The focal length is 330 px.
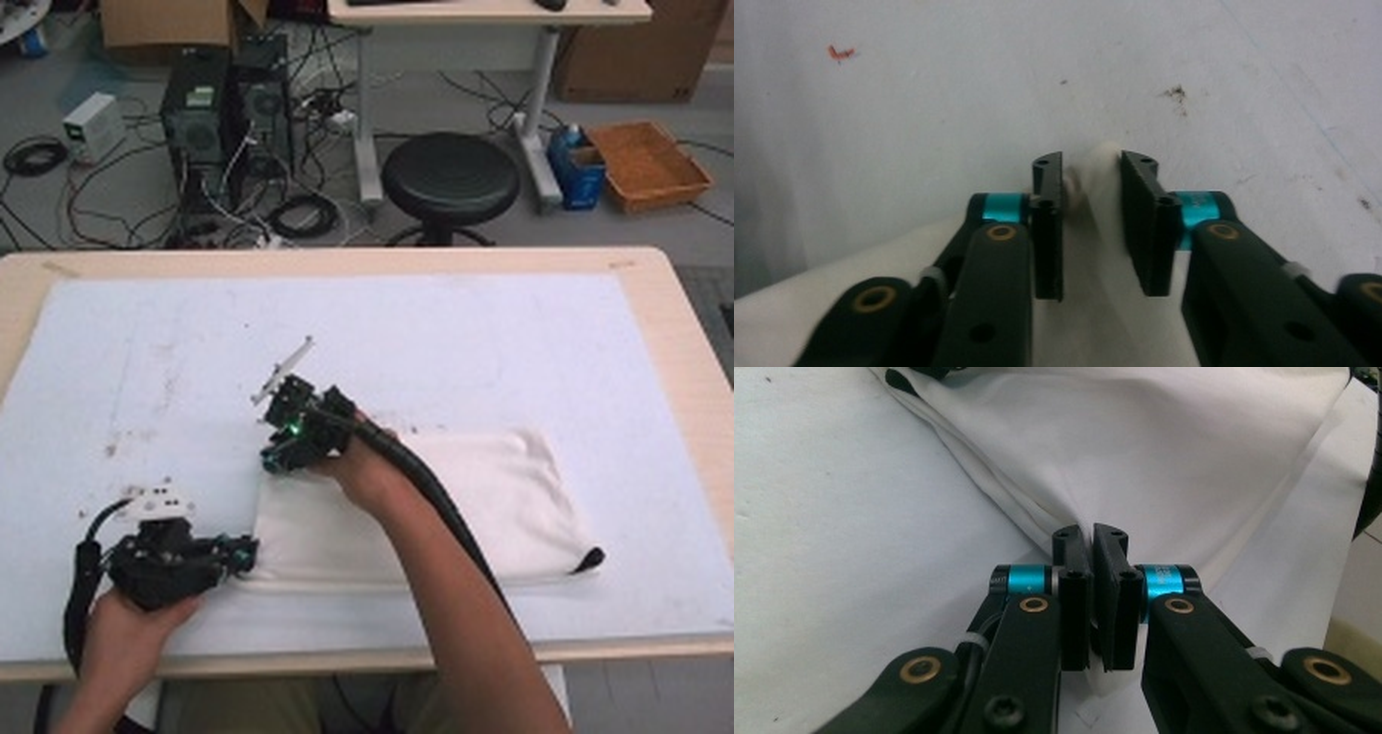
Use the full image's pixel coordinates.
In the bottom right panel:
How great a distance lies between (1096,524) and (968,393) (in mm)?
80

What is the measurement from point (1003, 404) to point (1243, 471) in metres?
0.126

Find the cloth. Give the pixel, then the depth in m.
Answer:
(1193, 459), 0.164 m

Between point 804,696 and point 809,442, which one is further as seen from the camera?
point 809,442

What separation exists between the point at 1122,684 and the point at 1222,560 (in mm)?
69

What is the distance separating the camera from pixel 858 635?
0.089m

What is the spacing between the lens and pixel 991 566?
111mm

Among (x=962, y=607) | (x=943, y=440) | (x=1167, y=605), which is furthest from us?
(x=943, y=440)

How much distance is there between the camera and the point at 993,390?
13.8cm

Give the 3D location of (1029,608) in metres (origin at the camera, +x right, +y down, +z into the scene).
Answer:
(-0.006, 0.012, 0.068)

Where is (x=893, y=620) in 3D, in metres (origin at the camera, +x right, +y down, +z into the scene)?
(-0.046, 0.020, 0.093)

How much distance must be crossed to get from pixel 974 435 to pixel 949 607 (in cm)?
6.1

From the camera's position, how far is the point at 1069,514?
10.6cm

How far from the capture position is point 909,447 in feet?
0.413

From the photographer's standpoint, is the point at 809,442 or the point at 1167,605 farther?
the point at 809,442

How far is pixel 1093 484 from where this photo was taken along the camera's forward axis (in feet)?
0.421

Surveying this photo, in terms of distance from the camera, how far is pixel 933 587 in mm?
102

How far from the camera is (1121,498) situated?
0.129 metres
